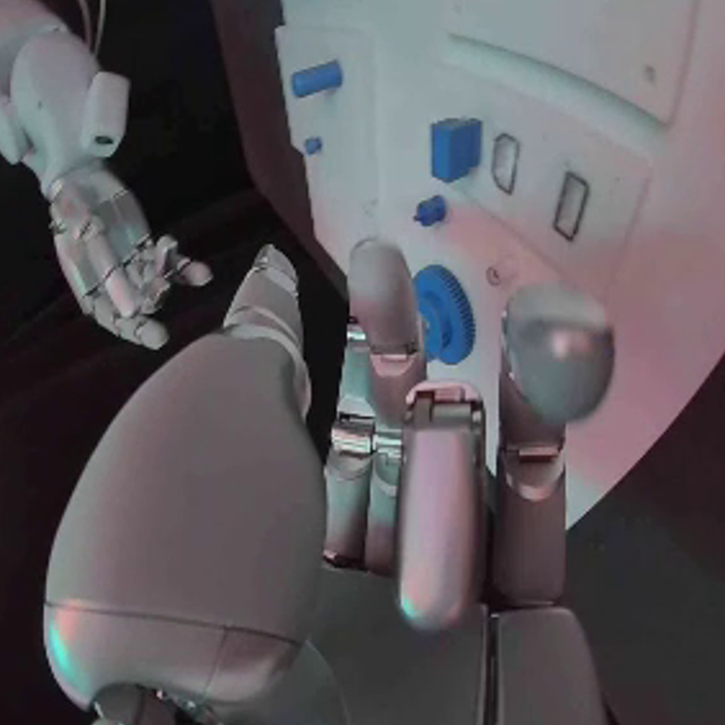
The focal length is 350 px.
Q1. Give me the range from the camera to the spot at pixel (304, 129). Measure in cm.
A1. 30.7

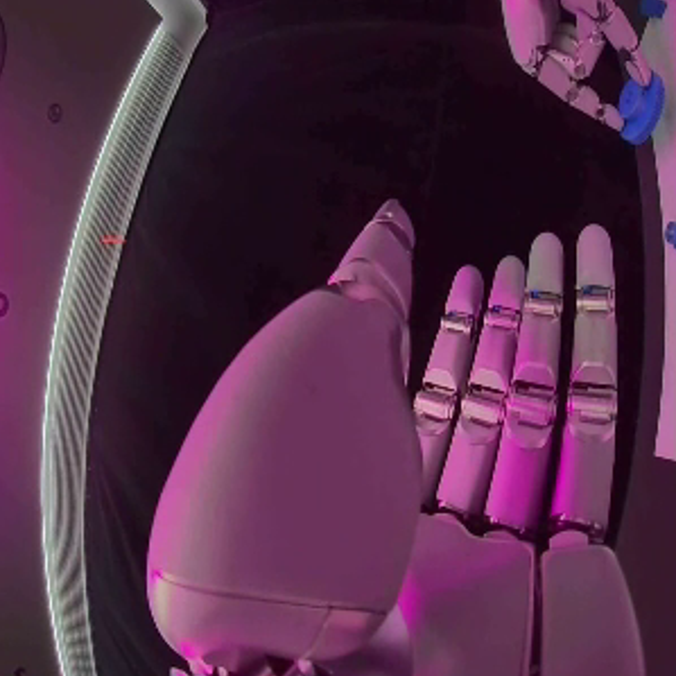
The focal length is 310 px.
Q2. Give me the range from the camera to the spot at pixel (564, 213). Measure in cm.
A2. 48.5

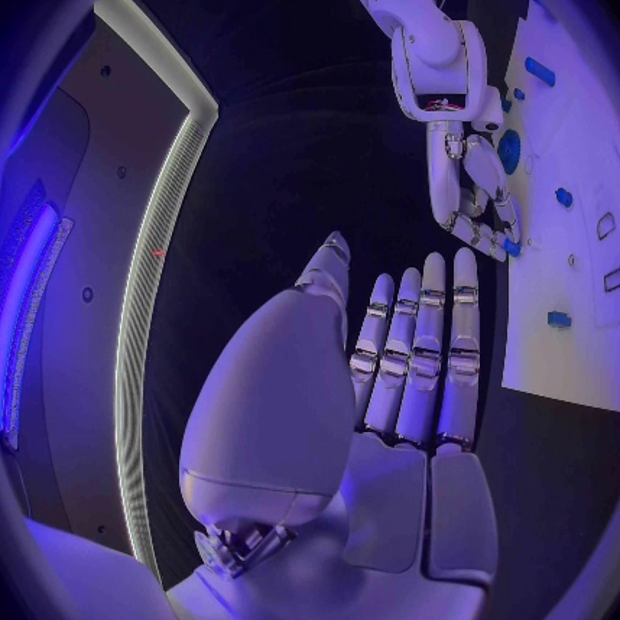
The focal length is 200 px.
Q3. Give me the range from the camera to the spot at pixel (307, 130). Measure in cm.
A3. 81.2

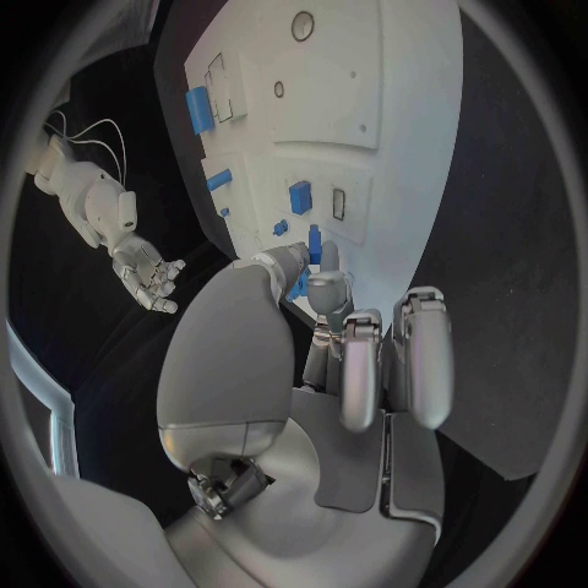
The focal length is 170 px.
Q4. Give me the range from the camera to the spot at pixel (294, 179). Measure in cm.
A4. 15.8

